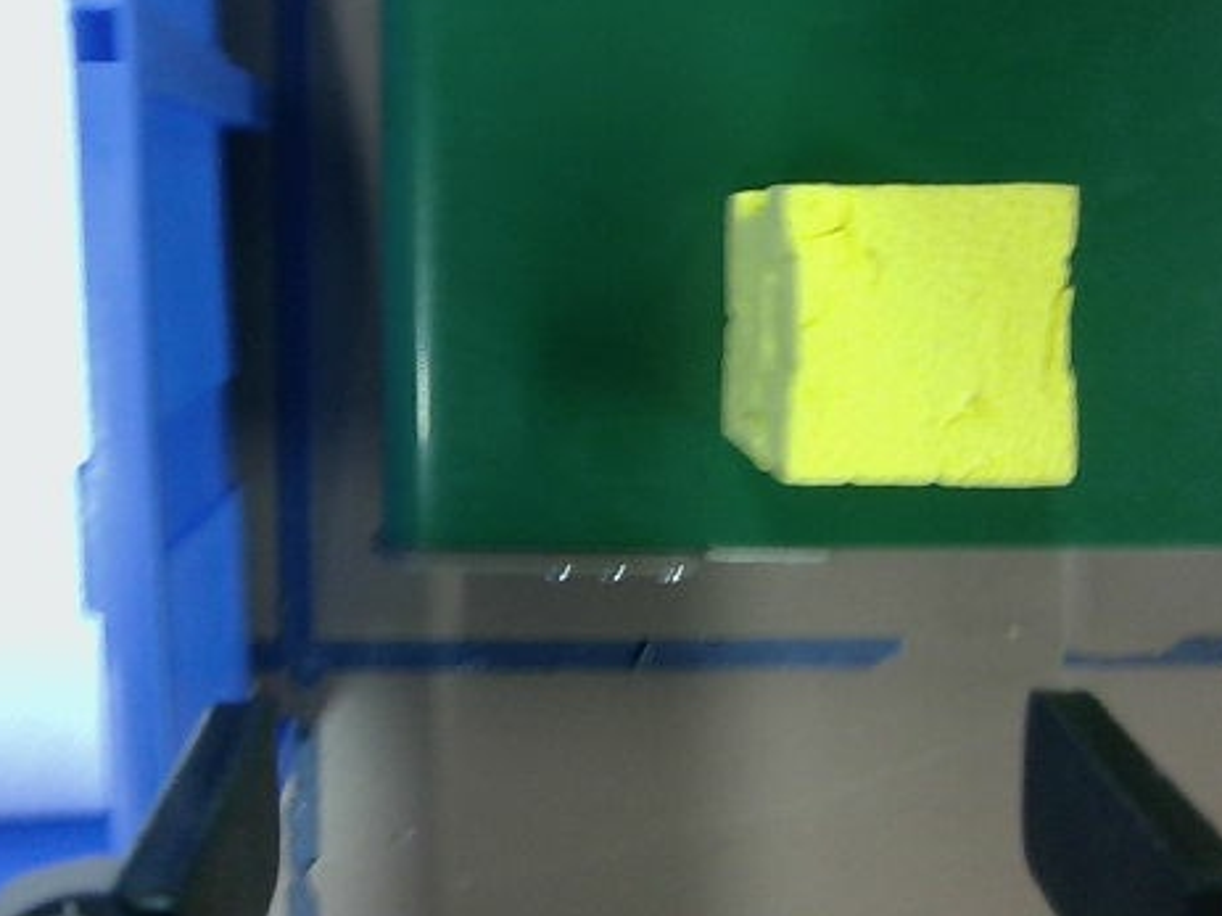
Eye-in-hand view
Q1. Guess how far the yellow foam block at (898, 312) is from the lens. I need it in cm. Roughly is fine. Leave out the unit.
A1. 25

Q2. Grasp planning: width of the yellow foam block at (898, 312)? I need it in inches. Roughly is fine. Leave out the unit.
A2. 3

